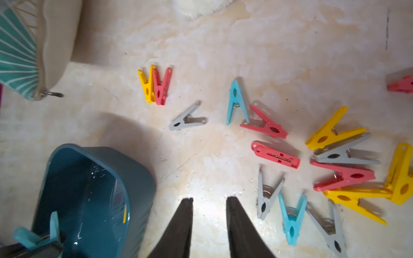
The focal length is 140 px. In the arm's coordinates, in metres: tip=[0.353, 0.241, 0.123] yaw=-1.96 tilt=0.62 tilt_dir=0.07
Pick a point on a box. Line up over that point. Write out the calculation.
Box: at (89, 178)
Spot straight below the gripper: (235, 174)
Offset right in the image ≈ -0.269 m
Offset up in the image ≈ -0.025 m
Image right, in the arm's axes = (cos(yaw), sin(yaw)) = (cos(-1.96), sin(-1.96)) = (-0.379, -0.925)
Image up, in the arm's axes = (-sin(yaw), cos(yaw)) = (0.925, -0.379)
Move = offset right * image right + offset up * image up = -0.269 * (-0.379, -0.925) + (-0.025) * (0.925, -0.379) = (0.079, 0.258) m
Target = tip + move = (0.353, 0.241) + (0.079, 0.258) = (0.432, 0.499) m
Distance to move = sqrt(0.079^2 + 0.258^2) = 0.270 m
Lined up before moving (within 0.02 m)? 0.270 >= 0.02, so no
